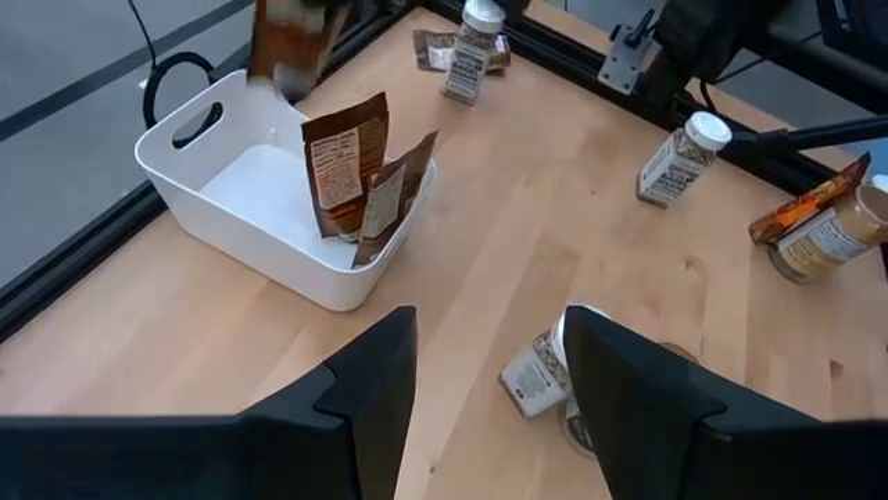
Prompt: How far left or right of the fingertips is the white tray at (229,181)? Reply in plain English.
Response: Looks like 21.0 centimetres left.

Prompt: Does the end effector have to travel left to line up with the dark brown packet at (343,136)? Return a boolean.
Response: true

Prompt: how far till the fingertips are even with the white tray at (229,181)
Reply in plain English.
Response: Still 30.9 centimetres.

Prompt: Along the approach axis, how far is the dark brown packet at (343,136) ahead of the jaws? Reply in plain English.
Response: Around 22.7 centimetres to go.

